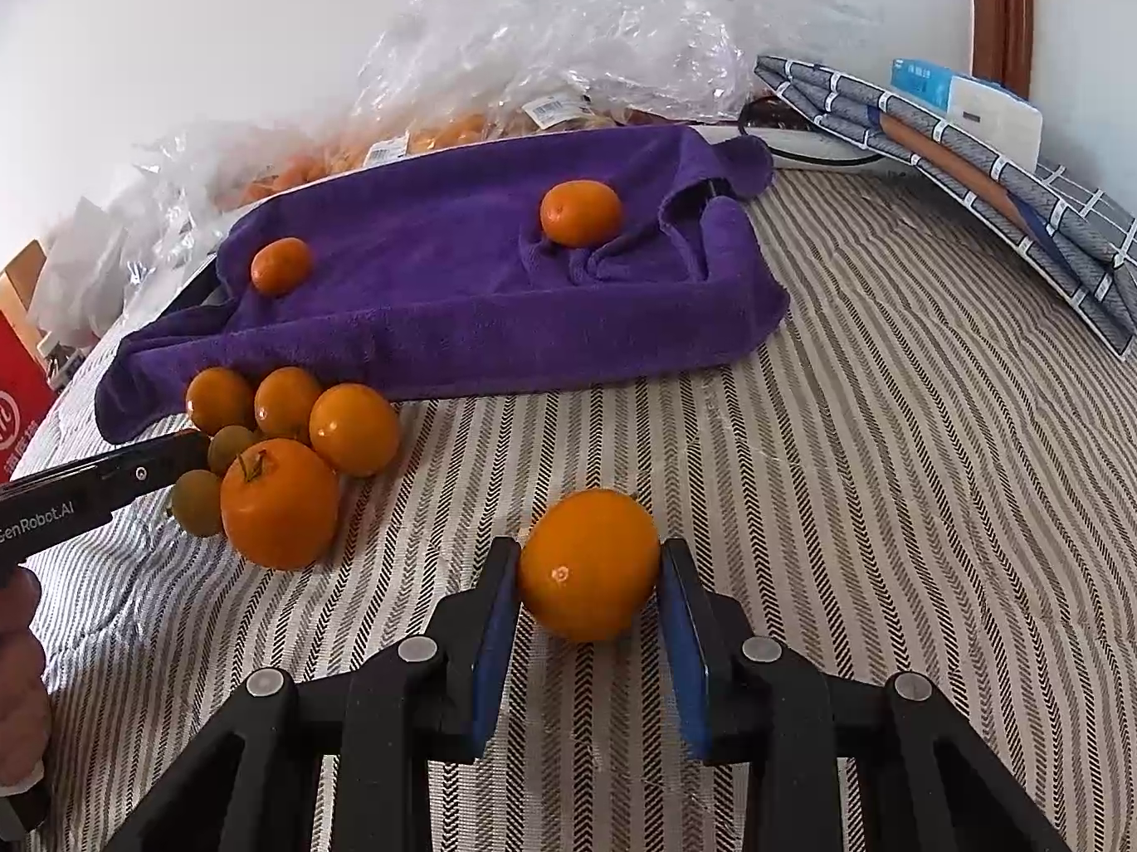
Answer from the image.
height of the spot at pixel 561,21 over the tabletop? 11.5cm
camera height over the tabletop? 12.6cm
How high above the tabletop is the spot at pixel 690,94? 5.6cm
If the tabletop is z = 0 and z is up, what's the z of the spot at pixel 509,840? 0.0cm
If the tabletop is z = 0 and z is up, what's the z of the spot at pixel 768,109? 3.5cm
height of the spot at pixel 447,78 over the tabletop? 7.9cm
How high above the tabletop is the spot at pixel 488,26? 12.2cm
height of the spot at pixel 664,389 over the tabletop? 0.0cm
